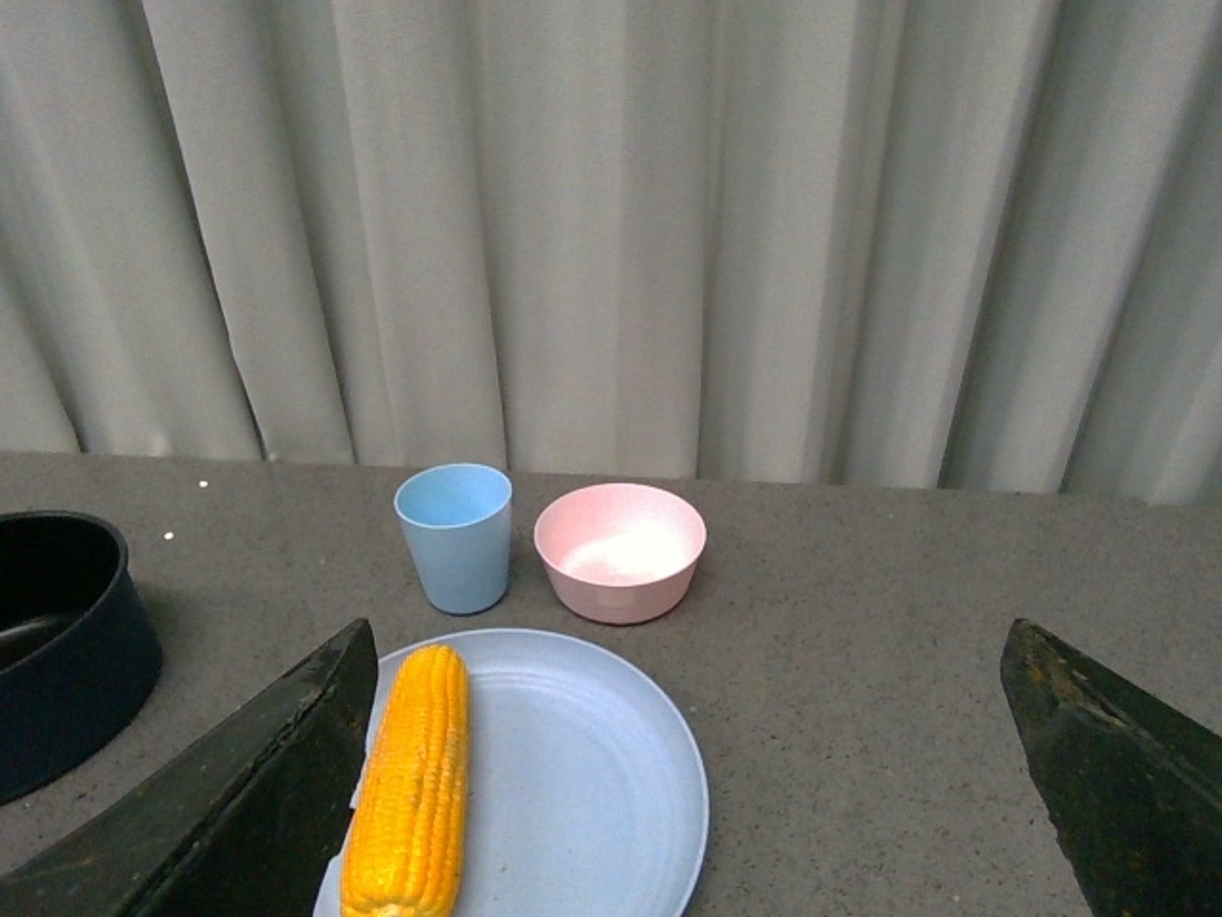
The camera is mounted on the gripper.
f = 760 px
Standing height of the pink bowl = 1.7 inches
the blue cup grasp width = 2.6 inches
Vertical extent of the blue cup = 3.2 inches
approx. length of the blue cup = 4.0 inches
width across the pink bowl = 4.4 inches
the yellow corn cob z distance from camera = 12.5 inches
